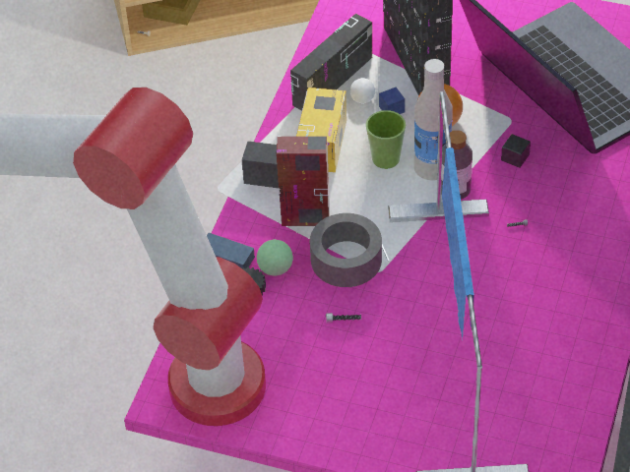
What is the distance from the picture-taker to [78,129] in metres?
2.331

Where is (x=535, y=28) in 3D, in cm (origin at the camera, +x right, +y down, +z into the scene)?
(38.6, -36.5, 312.7)

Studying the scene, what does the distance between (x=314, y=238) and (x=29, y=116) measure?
1.846 ft

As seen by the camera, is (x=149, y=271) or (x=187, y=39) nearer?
(x=149, y=271)

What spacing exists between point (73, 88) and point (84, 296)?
600mm

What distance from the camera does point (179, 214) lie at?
2364 millimetres

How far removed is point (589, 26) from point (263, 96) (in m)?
0.999

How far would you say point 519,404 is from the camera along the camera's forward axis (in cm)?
262.3

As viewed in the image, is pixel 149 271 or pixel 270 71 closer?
pixel 149 271

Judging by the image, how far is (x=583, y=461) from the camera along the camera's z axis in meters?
2.555

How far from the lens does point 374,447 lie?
2582mm

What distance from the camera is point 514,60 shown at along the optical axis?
2947 mm

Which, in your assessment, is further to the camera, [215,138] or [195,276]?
[215,138]

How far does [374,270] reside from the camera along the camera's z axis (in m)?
2.780

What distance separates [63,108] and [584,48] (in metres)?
1.319

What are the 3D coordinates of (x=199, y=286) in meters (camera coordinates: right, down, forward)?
(-0.158, 0.069, 2.439)

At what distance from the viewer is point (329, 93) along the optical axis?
2.954m
